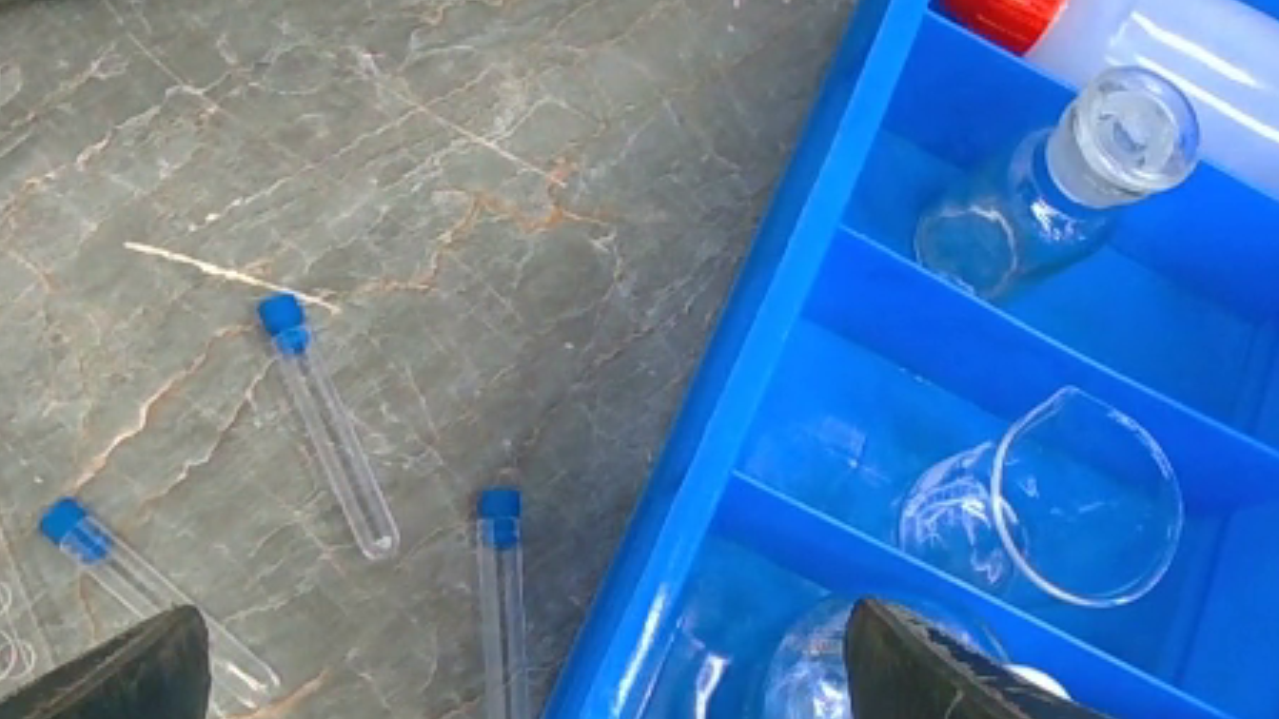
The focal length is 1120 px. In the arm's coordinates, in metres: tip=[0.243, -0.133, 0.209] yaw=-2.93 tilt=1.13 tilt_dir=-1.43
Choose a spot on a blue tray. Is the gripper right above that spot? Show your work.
Blue tray: at (1254, 326)
Going straight down, the gripper lands at: (436, 712)
Error right in the picture ≈ 0.294 m
Error up in the picture ≈ 0.139 m
Picture right, in the arm's axes = (cos(yaw), sin(yaw)) = (cos(-2.93), sin(-2.93)) = (-0.978, -0.210)
Picture up, in the arm's axes = (-sin(yaw), cos(yaw)) = (0.210, -0.978)
Move = error right · picture right + error up · picture up = 0.294 · (-0.978, -0.210) + 0.139 · (0.210, -0.978) = (-0.258, -0.198) m
Target = tip + move = (0.243, -0.133) + (-0.258, -0.198) = (-0.015, -0.331) m
Length of the move = √((-0.258)² + (-0.198)²) = 0.325 m
Lined up (within 0.02 m)? 0.325 ≥ 0.02, so no
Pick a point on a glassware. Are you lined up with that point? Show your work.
Glassware: at (1040, 206)
Going straight down, the gripper lands at: (436, 712)
Error right in the picture ≈ 0.175 m
Error up in the picture ≈ 0.149 m
Picture right, in the arm's axes = (cos(yaw), sin(yaw)) = (cos(-2.93), sin(-2.93)) = (-0.978, -0.210)
Picture up, in the arm's axes = (-sin(yaw), cos(yaw)) = (0.210, -0.978)
Move = error right · picture right + error up · picture up = 0.175 · (-0.978, -0.210) + 0.149 · (0.210, -0.978) = (-0.140, -0.182) m
Target = tip + move = (0.243, -0.133) + (-0.140, -0.182) = (0.103, -0.315) m
Length of the move = √((-0.140)² + (-0.182)²) = 0.230 m
Lined up (within 0.02 m)? 0.230 ≥ 0.02, so no
